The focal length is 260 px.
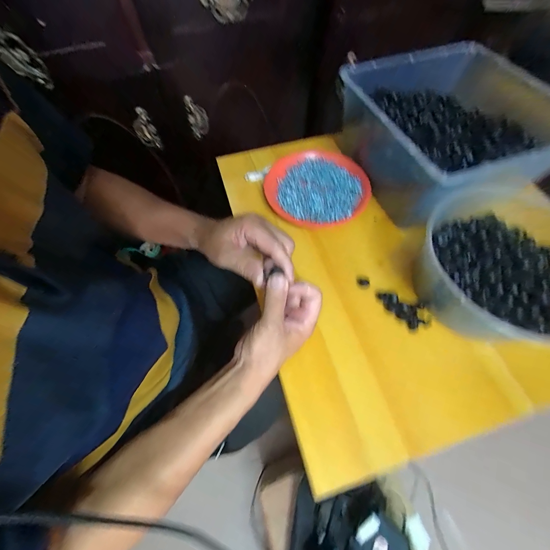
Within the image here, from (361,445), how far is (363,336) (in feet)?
0.455

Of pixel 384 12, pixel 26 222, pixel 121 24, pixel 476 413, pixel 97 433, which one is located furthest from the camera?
pixel 384 12

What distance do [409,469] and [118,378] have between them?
77.8 cm

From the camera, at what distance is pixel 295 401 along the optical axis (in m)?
0.343

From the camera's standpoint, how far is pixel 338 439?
32.2cm

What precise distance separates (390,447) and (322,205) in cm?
37.9

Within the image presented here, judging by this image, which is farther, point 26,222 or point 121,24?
point 121,24

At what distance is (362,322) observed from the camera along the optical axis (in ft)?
1.280

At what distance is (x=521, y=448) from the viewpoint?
750 mm

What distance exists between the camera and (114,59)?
1.446 ft

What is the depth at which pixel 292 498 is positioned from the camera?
49.7cm

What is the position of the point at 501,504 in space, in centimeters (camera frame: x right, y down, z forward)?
(63.4, 64.2, 71.3)

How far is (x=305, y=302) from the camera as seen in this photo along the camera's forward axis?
11.74 inches

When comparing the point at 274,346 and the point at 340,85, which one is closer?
the point at 274,346

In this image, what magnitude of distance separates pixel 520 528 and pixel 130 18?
143.5 cm

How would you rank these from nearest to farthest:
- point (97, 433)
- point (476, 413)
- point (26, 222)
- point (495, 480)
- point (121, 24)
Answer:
point (26, 222) < point (97, 433) < point (476, 413) < point (121, 24) < point (495, 480)

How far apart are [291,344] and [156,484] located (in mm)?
179

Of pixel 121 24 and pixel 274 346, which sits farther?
pixel 121 24

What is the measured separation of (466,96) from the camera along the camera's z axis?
25.75 inches

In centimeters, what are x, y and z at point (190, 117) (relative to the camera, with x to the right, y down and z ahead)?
(-18.6, -34.6, 56.0)

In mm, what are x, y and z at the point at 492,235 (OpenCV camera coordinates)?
(335, -60, 393)

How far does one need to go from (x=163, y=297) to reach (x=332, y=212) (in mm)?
316

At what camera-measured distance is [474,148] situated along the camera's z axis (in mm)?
475
